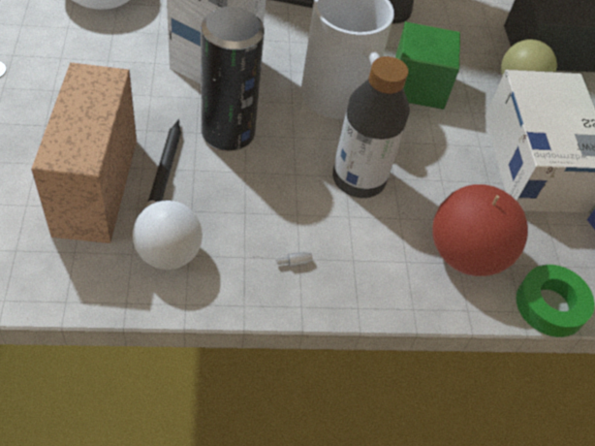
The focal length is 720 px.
Q: From this vantage point, how far off is pixel 154,164 in cm? Roughly is fine.
A: 67 cm
Q: How far does the box at 549,142 lie from the point of view of this shot in cm? Roughly is fine.
A: 65 cm
Q: Based on this photo, what's the distance between pixel 154,164 and pixel 213,281 in cm? Roughly is fine.
A: 14 cm
Q: In this photo, does the plug at 296,259 lie less than 30 cm from the point the shot was taken from? Return a boolean.
A: false
